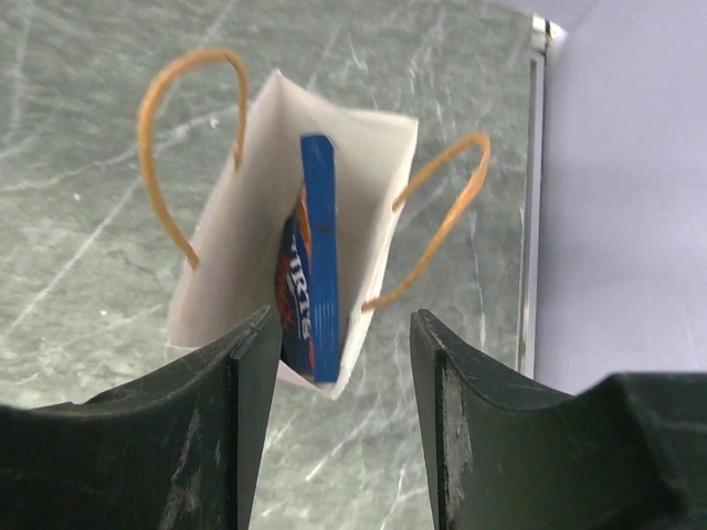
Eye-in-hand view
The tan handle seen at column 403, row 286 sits 28 cm from the gripper's fingertips.
